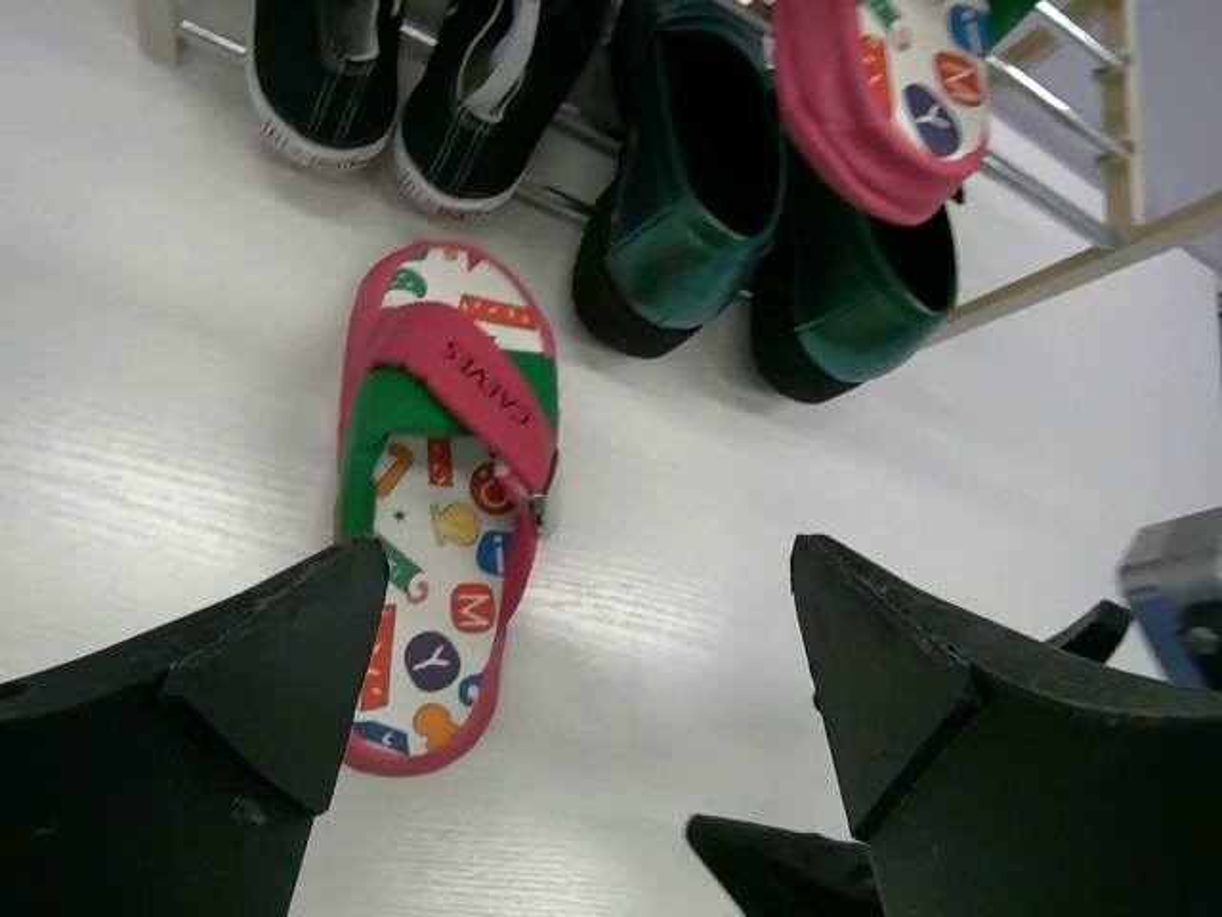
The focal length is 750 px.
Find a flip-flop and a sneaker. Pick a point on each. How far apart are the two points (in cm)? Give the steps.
Flip-flop: pixel (447, 411), depth ≈ 31.1 cm
Sneaker: pixel (506, 62), depth ≈ 33.5 cm
Offset in the image plane ≈ 16.1 cm
Depth offset = 33.5 - 31.1 = 2.4 cm
Straight-line distance = √(offset in the image plane² + depth offset²) = √(16.1² + 2.4²) = 16.3 cm
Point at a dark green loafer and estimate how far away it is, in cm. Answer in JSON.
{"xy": [680, 228], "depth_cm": 33.1}
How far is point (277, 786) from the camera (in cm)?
10.4
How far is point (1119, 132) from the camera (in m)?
0.39
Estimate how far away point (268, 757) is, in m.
0.10
